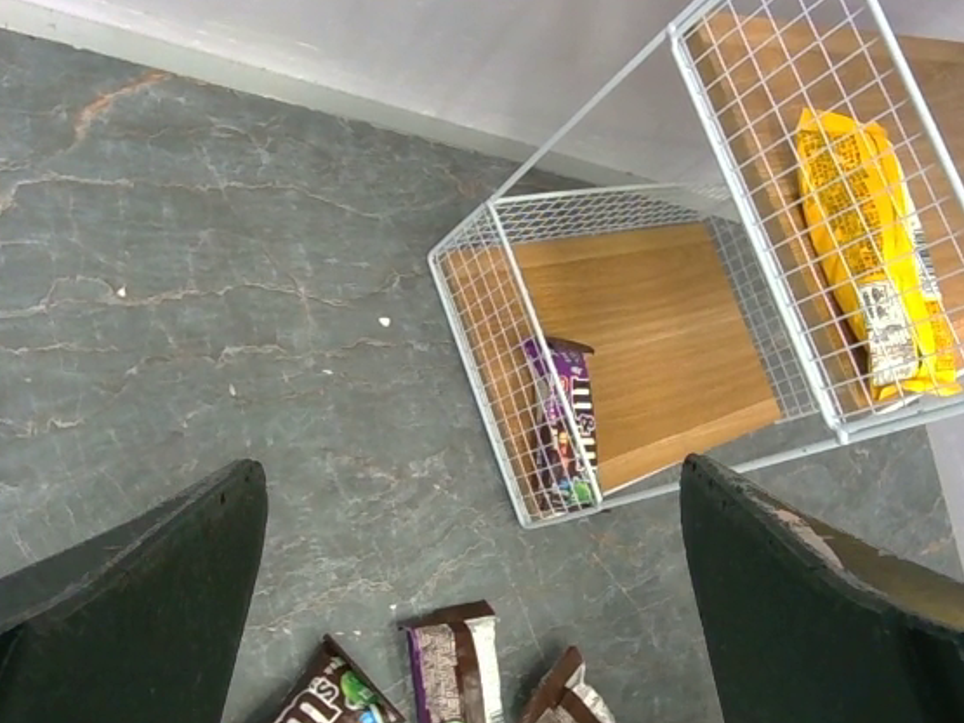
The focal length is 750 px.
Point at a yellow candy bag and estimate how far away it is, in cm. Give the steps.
Position in the image: (864, 221)
Edge pixels: (829, 113), (913, 391)
Apparent span = √((913 − 829)² + (391 − 113)²) = 290 px
Physical span ≈ 12.1 cm
Distance from the camera = focal length × physical span ÷ apparent span = 750 × 12.1 ÷ 290 = 31.3 cm
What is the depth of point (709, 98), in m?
0.331
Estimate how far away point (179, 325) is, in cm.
42.2
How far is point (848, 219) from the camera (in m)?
0.309
